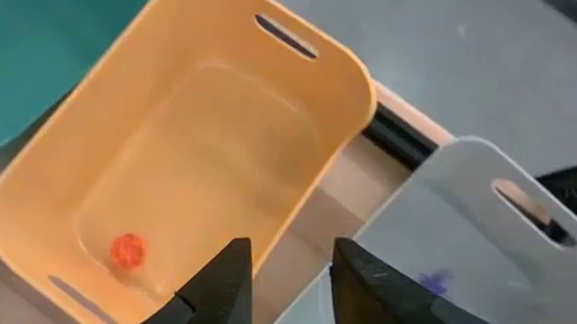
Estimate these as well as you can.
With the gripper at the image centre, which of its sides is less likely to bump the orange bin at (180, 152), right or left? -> right
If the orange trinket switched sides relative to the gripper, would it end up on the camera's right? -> yes
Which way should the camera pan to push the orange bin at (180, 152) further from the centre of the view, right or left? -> right
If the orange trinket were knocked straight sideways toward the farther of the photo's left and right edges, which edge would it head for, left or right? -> right
